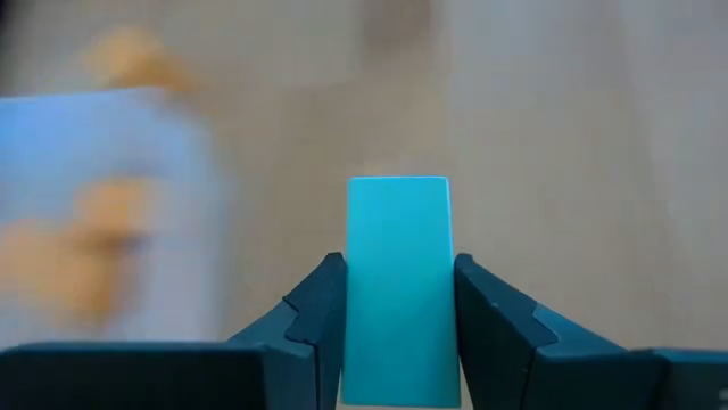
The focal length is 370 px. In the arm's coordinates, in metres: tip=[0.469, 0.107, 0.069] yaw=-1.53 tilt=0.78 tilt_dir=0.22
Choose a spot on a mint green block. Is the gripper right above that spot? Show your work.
Mint green block: pixel (398, 286)
Going straight down, the gripper lands at: (401, 273)
Gap right in the image ≈ 0.000 m
Gap up in the image ≈ -0.007 m
Image right, in the arm's axes = (cos(yaw), sin(yaw)) = (cos(-1.53), sin(-1.53)) = (0.041, -0.999)
Image up, in the arm's axes = (-sin(yaw), cos(yaw)) = (0.999, 0.041)
Move = gap right · image right + gap up · image up = 0.000 · (0.041, -0.999) + (-0.007) · (0.999, 0.041) = (-0.007, 0.000) m
Goal = tip + move = (0.469, 0.107) + (-0.007, 0.000) = (0.462, 0.107) m
Length of the move = √((-0.007)² + 0.000²) = 0.007 m
Lined up (within 0.02 m)? 0.007 < 0.02, so yes
